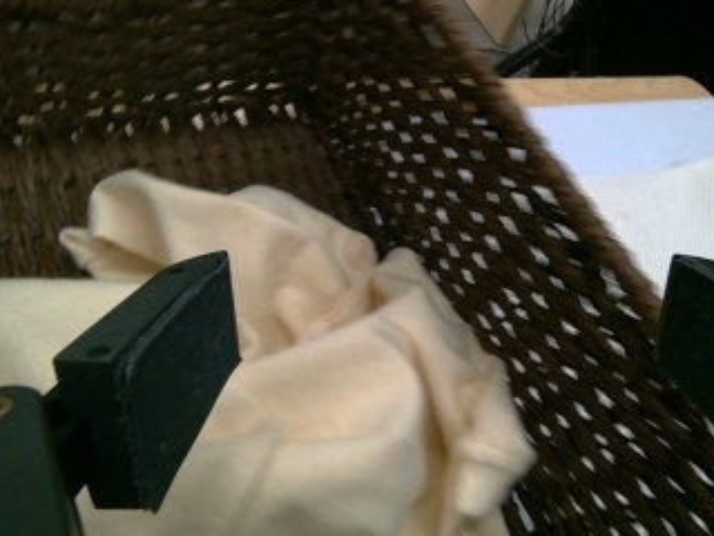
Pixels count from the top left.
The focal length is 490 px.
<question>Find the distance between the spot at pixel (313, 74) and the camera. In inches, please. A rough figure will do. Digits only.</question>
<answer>13</answer>
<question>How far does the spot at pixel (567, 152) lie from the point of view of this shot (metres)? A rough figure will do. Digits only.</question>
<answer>0.35</answer>
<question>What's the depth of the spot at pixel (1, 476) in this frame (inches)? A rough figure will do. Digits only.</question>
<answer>2</answer>
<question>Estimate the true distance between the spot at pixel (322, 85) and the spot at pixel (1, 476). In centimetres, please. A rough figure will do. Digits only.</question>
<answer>30</answer>
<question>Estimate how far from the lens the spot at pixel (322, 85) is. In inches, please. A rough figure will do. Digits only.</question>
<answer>13</answer>
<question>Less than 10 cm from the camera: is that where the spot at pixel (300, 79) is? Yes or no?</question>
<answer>No</answer>
